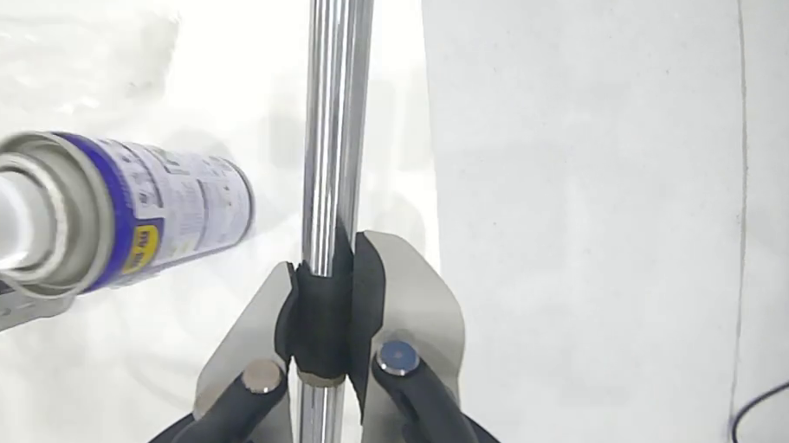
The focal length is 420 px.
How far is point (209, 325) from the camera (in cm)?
20.8
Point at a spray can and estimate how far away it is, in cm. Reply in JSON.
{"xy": [71, 215], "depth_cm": 9.8}
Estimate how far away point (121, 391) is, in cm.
22.6
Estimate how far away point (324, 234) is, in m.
0.115
